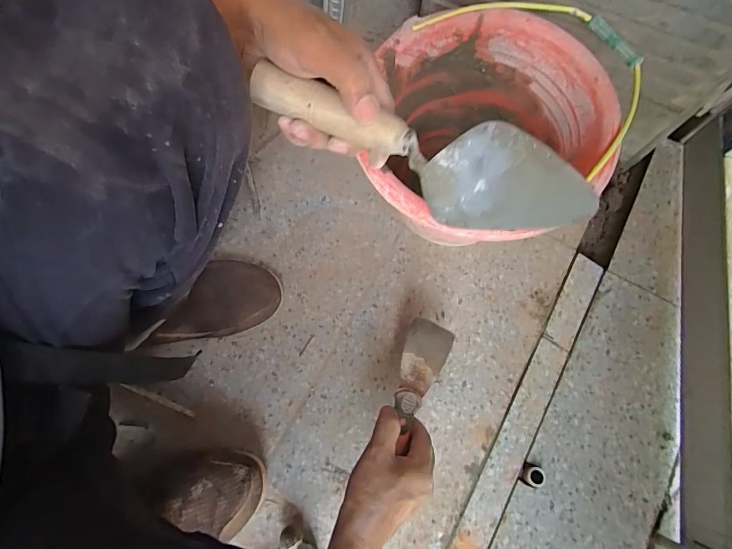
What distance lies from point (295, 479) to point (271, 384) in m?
0.123

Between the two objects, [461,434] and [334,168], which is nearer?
[461,434]

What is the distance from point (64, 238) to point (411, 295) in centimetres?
43.2

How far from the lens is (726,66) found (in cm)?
46.9

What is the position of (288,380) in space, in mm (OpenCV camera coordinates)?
(-106, 145, 529)

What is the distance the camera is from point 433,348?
479 millimetres

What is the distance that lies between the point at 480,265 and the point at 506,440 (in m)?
0.243

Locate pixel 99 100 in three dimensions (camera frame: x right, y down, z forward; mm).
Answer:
(-109, -71, 159)

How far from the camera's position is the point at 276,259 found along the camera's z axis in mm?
572

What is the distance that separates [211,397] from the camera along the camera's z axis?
0.518m

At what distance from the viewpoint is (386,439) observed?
391mm

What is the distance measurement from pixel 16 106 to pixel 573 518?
0.651 m

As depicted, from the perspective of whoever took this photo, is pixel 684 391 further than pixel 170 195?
Yes

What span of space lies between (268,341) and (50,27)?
0.441 meters

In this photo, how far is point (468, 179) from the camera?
279mm

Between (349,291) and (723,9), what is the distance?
53.8cm

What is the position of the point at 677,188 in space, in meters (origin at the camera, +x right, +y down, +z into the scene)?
(0.508, -0.140, 0.634)

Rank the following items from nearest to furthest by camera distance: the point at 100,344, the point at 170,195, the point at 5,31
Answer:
the point at 5,31
the point at 170,195
the point at 100,344

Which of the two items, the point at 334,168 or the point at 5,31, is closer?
the point at 5,31

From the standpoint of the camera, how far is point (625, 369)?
552 mm

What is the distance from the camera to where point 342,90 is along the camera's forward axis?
0.274 m

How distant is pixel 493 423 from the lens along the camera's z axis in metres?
0.518

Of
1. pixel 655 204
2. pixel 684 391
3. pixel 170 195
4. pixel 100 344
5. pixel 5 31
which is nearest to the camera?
pixel 5 31
